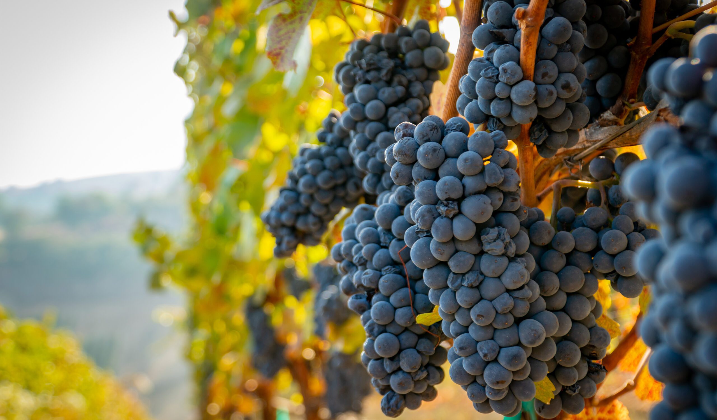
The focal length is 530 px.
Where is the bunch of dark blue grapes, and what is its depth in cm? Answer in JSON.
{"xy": [476, 258], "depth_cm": 31.1}
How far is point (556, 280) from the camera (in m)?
0.320
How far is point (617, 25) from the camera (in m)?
0.356
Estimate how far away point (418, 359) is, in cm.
35.5
